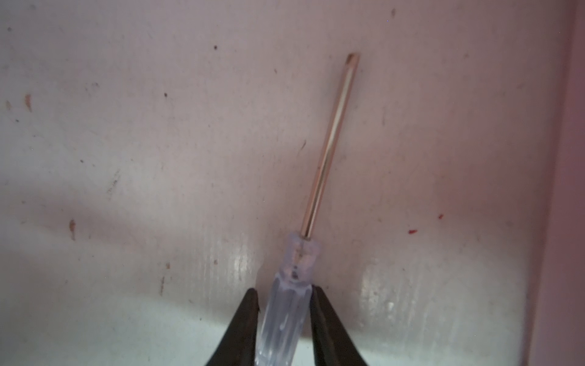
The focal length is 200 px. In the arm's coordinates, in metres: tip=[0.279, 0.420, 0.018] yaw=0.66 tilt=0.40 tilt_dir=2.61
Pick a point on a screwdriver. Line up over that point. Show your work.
Screwdriver: pixel (289, 298)
Where the gripper would land: (278, 299)
Gap right in the image ≈ 0.005 m
Gap up in the image ≈ 0.001 m
Image right, in the arm's axes = (cos(yaw), sin(yaw)) = (cos(0.66), sin(0.66)) = (0.790, 0.613)
Image up, in the arm's axes = (-sin(yaw), cos(yaw)) = (-0.613, 0.790)
Move = gap right × image right + gap up × image up = 0.005 × (0.790, 0.613) + 0.001 × (-0.613, 0.790) = (0.003, 0.004) m
Goal = tip + move = (0.279, 0.420) + (0.003, 0.004) = (0.282, 0.424) m
Length of the move = √(0.003² + 0.004²) = 0.005 m
Lined up to begin with (within 0.02 m)? 0.005 < 0.02, so yes
